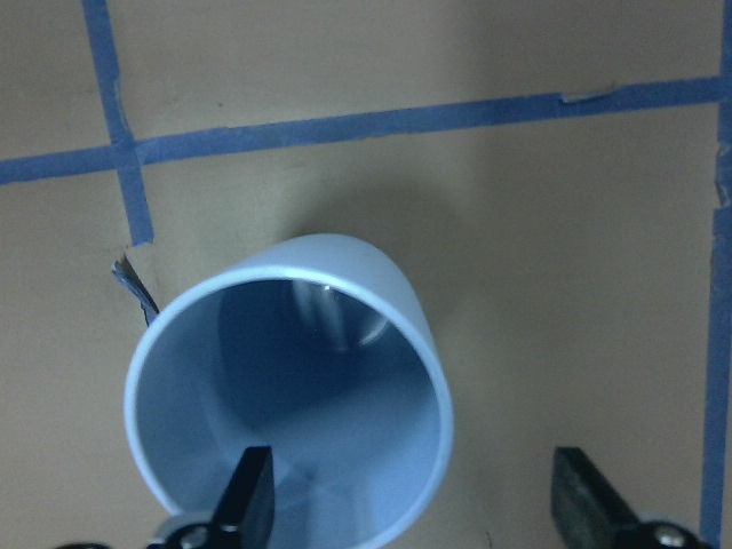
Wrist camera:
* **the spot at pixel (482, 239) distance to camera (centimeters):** 21.9
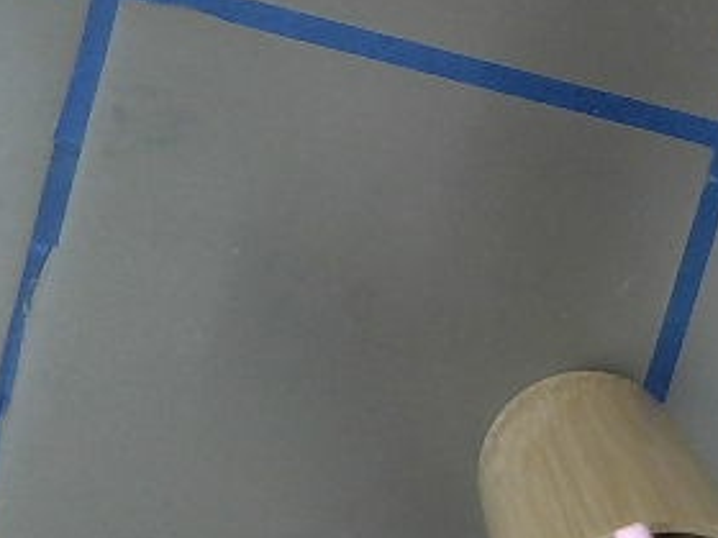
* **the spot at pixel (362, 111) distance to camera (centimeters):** 44.0
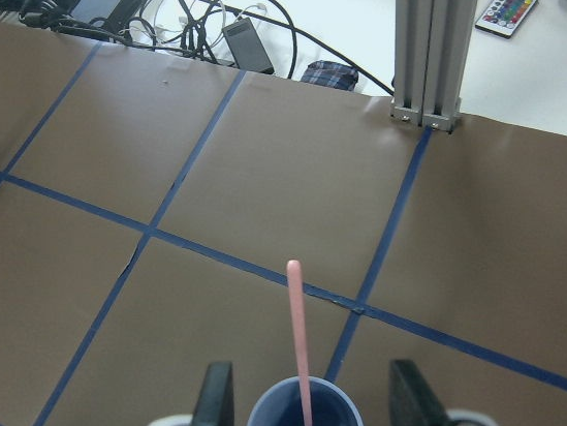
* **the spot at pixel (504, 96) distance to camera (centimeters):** 59.8
